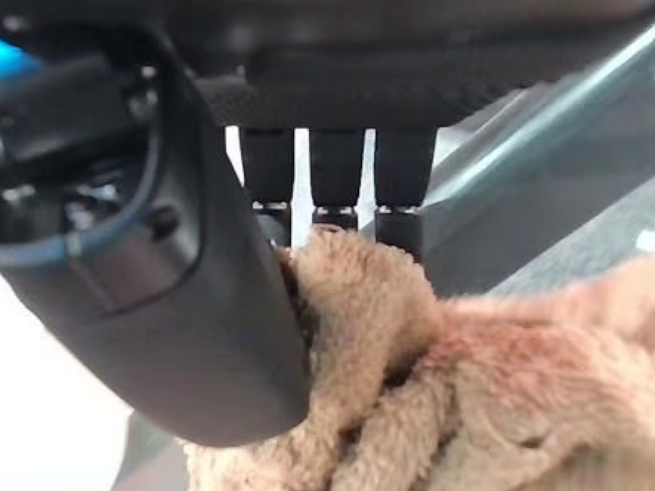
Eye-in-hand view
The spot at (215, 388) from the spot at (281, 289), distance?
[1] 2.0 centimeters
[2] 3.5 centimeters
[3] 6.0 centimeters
[1] 2.0 centimeters
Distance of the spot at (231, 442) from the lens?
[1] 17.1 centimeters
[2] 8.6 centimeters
[2] 8.6 centimeters
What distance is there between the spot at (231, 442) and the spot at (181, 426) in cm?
1.0 centimeters.
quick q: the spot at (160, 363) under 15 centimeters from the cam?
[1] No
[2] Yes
[2] Yes
